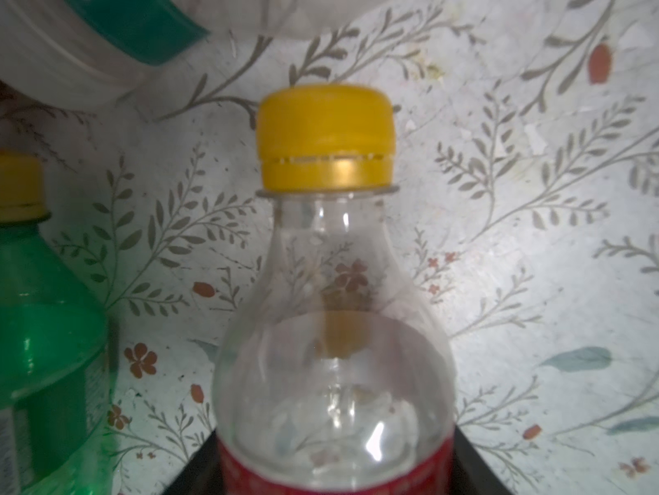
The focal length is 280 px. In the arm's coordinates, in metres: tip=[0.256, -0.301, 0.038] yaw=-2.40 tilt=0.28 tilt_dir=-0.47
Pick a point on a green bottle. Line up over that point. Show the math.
Green bottle: at (22, 318)
Spot straight below the gripper: (337, 362)
Error right in the image ≈ -0.094 m
Error up in the image ≈ 0.032 m
Image right, in the arm's axes = (cos(yaw), sin(yaw)) = (cos(-2.40), sin(-2.40)) = (-0.737, -0.675)
Image up, in the arm's axes = (-sin(yaw), cos(yaw)) = (0.675, -0.737)
Move = error right × image right + error up × image up = -0.094 × (-0.737, -0.675) + 0.032 × (0.675, -0.737) = (0.091, 0.040) m
Target = tip + move = (0.256, -0.301) + (0.091, 0.040) = (0.347, -0.261) m
Length of the move = √(0.091² + 0.040²) = 0.099 m
Lined up before the move (within 0.02 m)? 0.099 ≥ 0.02, so no
